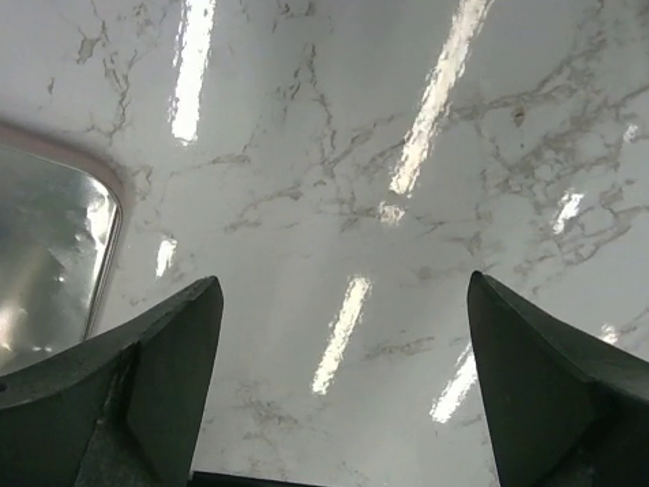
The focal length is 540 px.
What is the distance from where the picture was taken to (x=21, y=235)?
0.246m

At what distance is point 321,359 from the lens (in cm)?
30.0

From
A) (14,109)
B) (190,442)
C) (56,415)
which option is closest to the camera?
(56,415)

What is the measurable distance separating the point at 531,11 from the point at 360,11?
61mm

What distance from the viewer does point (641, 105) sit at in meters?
0.206

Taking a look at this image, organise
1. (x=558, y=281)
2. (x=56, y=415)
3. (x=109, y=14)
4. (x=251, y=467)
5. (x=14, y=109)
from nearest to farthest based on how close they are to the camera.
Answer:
(x=56, y=415) → (x=109, y=14) → (x=14, y=109) → (x=558, y=281) → (x=251, y=467)

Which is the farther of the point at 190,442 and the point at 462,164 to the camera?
the point at 462,164

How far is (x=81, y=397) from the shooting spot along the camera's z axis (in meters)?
0.075

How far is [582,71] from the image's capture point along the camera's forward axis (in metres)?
0.198

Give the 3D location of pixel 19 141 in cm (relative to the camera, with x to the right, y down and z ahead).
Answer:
(-12.2, -4.1, 21.6)

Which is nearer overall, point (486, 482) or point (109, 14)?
point (109, 14)

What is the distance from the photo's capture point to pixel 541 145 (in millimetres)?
218

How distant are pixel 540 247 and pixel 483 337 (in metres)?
0.140

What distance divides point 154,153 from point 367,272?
11.1 cm

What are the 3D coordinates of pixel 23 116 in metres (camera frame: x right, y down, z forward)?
(-0.118, -0.050, 0.211)

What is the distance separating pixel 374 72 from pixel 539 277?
0.448ft

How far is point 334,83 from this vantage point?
20.2 centimetres

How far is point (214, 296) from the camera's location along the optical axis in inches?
5.70

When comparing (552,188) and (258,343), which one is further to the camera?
(258,343)

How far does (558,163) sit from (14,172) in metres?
0.230

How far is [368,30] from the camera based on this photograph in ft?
0.622

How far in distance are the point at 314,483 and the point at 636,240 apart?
266 millimetres

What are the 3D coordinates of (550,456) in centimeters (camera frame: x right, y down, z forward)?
(3.7, 3.5, 8.7)
